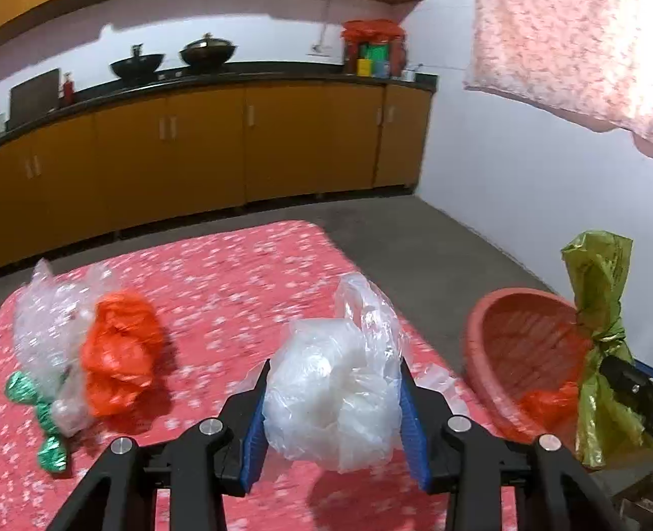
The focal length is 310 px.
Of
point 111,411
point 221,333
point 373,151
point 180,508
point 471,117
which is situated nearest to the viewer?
point 180,508

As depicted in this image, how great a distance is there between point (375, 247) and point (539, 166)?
0.906 meters

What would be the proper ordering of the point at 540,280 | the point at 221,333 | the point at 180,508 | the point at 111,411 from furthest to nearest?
the point at 540,280 > the point at 221,333 > the point at 111,411 > the point at 180,508

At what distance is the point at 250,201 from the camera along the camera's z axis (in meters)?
1.630

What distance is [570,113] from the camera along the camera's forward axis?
92.0cm

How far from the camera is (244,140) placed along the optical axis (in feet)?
4.682

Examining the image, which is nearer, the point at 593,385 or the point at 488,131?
the point at 593,385

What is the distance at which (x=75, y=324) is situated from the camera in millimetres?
187

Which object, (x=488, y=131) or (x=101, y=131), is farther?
(x=488, y=131)

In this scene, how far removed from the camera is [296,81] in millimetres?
1362

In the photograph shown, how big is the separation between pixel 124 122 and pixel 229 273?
1295 millimetres

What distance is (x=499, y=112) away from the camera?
1288 mm

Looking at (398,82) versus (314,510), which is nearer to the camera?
(314,510)

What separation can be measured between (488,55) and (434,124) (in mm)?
613

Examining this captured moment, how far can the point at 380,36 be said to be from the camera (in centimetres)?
162.7

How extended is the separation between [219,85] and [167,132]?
323 millimetres

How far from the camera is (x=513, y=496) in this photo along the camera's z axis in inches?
5.82

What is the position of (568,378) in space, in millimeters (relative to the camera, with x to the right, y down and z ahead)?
(376, 169, 352)

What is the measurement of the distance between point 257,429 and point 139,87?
5.108 feet

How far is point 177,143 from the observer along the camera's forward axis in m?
1.287

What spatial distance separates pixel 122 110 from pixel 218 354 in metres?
1.415

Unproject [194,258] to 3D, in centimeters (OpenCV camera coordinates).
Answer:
(-17.7, -1.2, 39.3)

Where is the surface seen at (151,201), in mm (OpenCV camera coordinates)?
(-878, -336, 1373)
